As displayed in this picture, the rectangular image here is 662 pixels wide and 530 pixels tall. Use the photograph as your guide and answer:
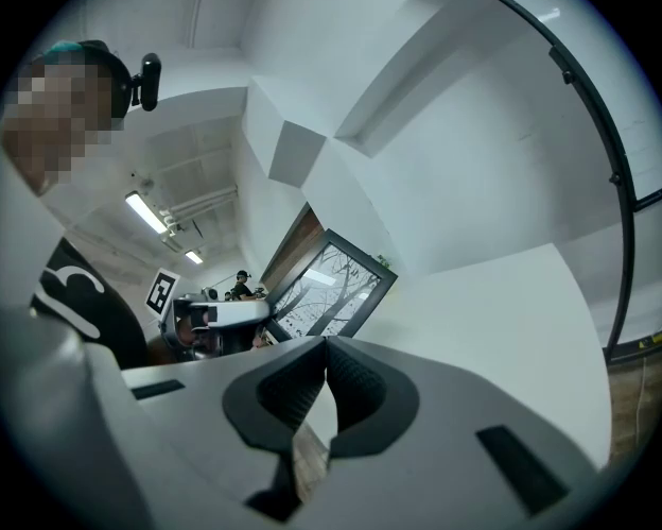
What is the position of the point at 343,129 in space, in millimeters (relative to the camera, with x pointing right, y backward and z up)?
(54, -582, 602)

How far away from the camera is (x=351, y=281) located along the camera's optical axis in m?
0.19

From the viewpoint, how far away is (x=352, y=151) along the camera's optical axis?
0.65 meters

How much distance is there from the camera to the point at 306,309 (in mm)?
188

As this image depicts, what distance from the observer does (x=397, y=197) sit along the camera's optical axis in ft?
2.29

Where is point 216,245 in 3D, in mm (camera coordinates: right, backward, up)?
(-3413, -4207, 557)

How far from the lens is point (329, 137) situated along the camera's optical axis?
609 mm

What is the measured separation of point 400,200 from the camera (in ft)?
2.27

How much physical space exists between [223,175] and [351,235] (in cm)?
288.9

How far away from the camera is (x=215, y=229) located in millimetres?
3667

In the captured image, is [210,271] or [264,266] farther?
[210,271]

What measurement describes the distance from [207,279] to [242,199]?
3256 mm

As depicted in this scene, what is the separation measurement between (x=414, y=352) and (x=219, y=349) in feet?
1.16

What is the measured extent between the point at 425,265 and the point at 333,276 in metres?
0.72

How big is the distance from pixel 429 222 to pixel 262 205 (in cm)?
180.9

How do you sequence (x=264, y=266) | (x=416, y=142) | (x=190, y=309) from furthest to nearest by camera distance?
1. (x=264, y=266)
2. (x=416, y=142)
3. (x=190, y=309)

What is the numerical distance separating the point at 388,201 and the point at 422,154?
0.25 metres

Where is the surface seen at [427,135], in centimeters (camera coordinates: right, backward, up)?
(37.1, -46.0, 49.8)

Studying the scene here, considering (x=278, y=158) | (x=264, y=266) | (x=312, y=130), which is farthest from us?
(x=264, y=266)

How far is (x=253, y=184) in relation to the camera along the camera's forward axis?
175.4cm

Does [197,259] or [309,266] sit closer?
[309,266]

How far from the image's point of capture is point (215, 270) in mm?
4335

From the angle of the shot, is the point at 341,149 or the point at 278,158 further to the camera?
the point at 278,158
